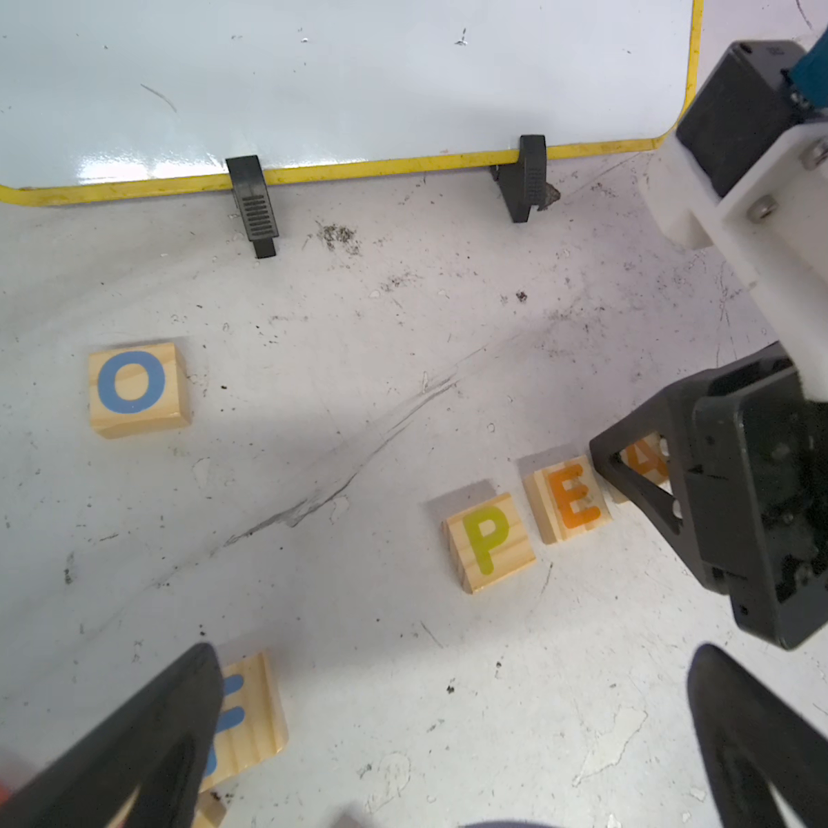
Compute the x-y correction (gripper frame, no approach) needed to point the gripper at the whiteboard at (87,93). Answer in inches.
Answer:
left by 5.7 in, then up by 4.3 in
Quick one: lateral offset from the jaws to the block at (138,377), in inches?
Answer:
left by 4.9 in
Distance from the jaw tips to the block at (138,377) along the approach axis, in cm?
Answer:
10.3 cm
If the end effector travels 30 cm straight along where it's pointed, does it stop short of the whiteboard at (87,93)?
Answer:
nope
